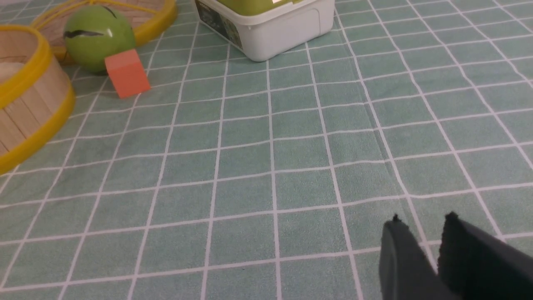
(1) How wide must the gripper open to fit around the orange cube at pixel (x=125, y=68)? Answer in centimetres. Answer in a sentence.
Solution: For the orange cube at pixel (x=125, y=68), the width is 4 cm.
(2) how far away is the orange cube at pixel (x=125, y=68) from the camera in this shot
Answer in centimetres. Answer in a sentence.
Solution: The distance from the camera to the orange cube at pixel (x=125, y=68) is 40 cm.
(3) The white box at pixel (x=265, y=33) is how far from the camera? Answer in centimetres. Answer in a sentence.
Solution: From the lens, the white box at pixel (x=265, y=33) is about 42 cm away.
